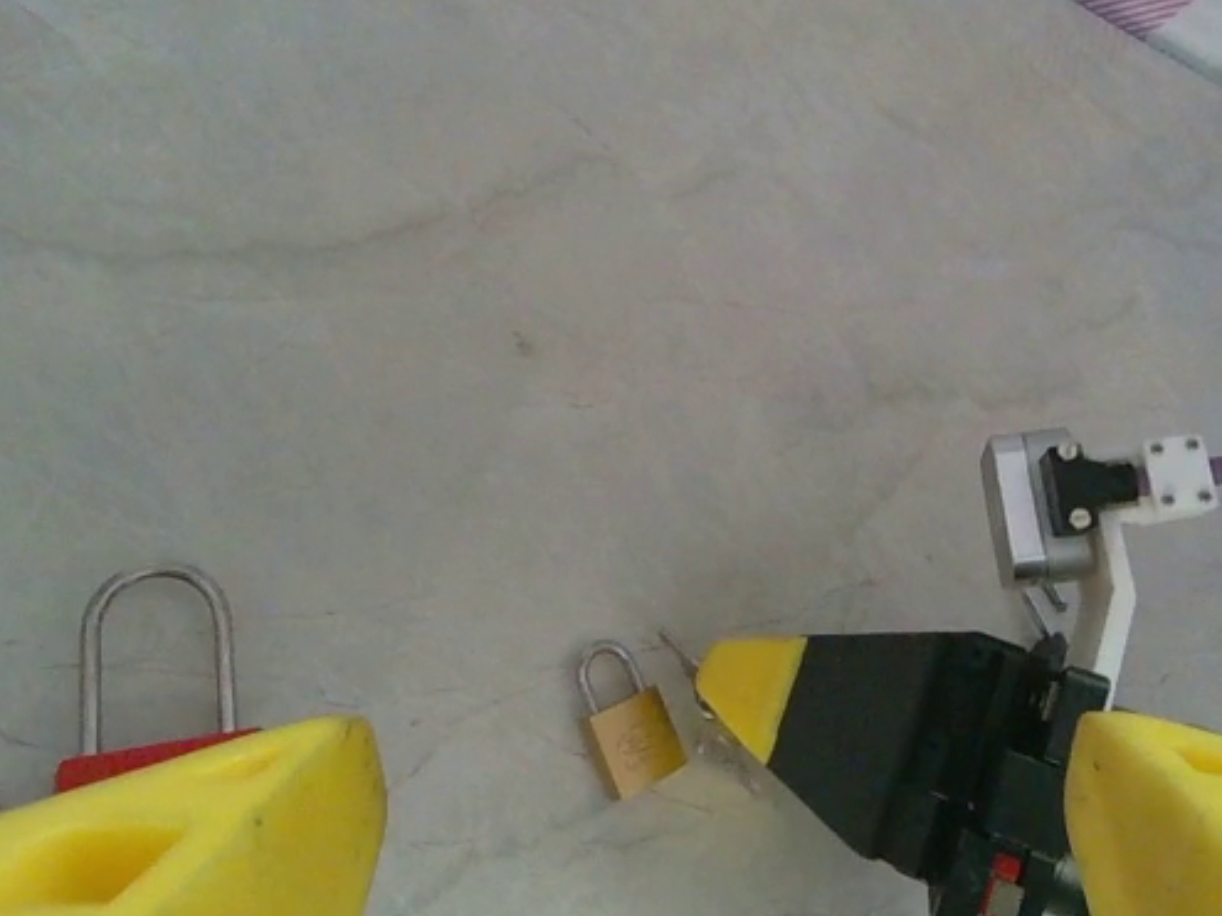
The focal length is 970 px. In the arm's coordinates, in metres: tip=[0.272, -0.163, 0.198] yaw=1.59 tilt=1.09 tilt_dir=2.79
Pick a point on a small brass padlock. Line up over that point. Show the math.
Small brass padlock: at (635, 744)
Spot straight below the gripper: (274, 875)
Error right in the picture ≈ 0.088 m
Error up in the picture ≈ 0.035 m
Picture right, in the arm's axes = (cos(yaw), sin(yaw)) = (cos(1.59), sin(1.59)) = (-0.019, 1.000)
Picture up, in the arm's axes = (-sin(yaw), cos(yaw)) = (-1.000, -0.019)
Move = error right · picture right + error up · picture up = 0.088 · (-0.019, 1.000) + 0.035 · (-1.000, -0.019) = (-0.037, 0.087) m
Target = tip + move = (0.272, -0.163) + (-0.037, 0.087) = (0.235, -0.076) m
Length of the move = √((-0.037)² + 0.087²) = 0.095 m
Lined up before moving (within 0.02 m)? 0.095 ≥ 0.02, so no
